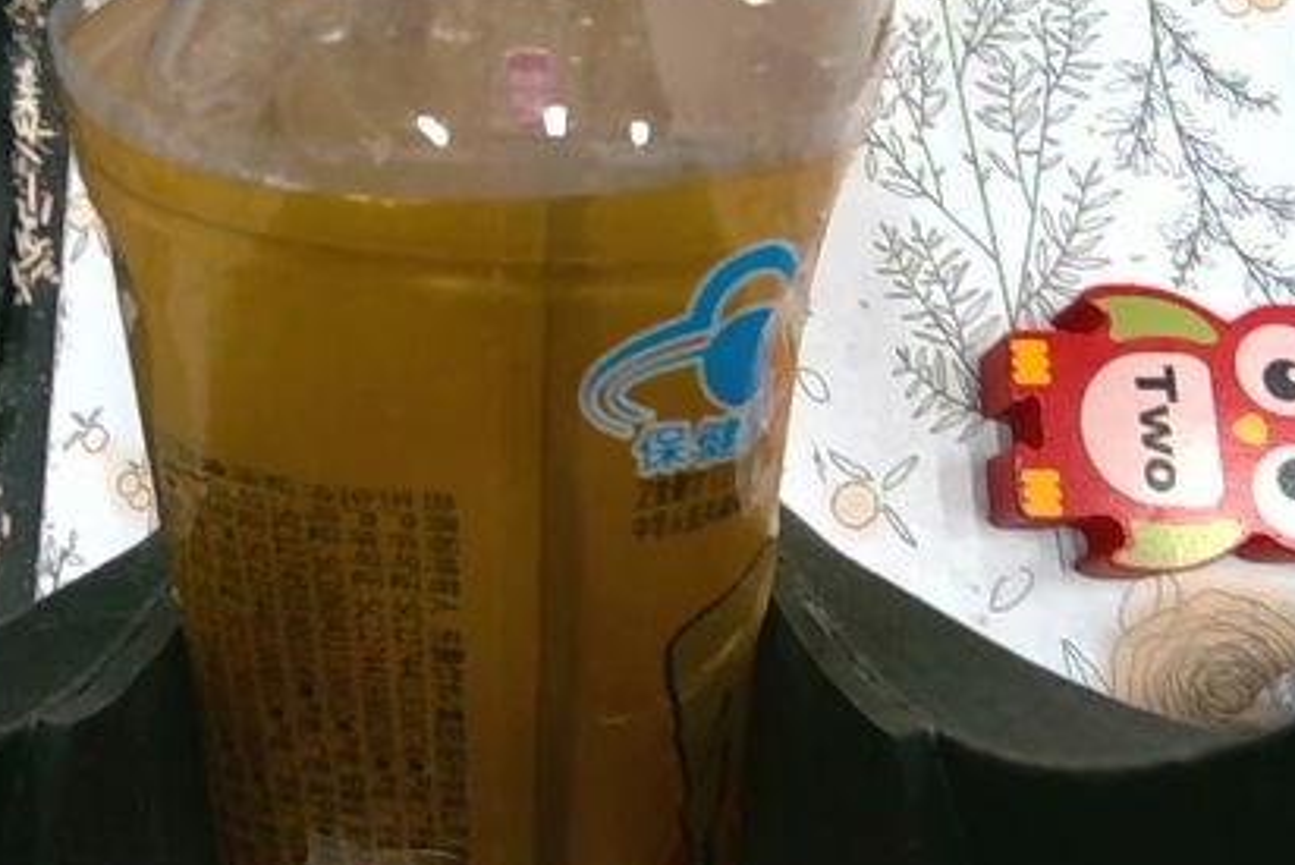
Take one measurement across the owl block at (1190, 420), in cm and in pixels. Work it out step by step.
Actual span ~ 5.0 cm
Endpoints: (1183, 301), (1200, 565)
Apparent span = sqrt((1200 - 1183)**2 + (565 - 301)**2) = 265 px
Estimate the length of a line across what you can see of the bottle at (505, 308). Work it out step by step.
Actual span ~ 4.3 cm
Endpoints: (124, 308), (803, 308)
Apparent span = 803 - 124 = 679 px
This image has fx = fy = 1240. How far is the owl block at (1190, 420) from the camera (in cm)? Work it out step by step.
Depth = focal length * actual span / apparent span = 1240 * 5.0 / 265 = 23.4 cm
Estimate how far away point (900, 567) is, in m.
0.24
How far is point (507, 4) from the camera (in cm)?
7.0
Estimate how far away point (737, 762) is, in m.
0.10
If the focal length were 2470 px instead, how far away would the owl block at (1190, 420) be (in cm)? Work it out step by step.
Depth = focal length * actual span / apparent span = 2470 * 5.0 / 265 = 46.6 cm
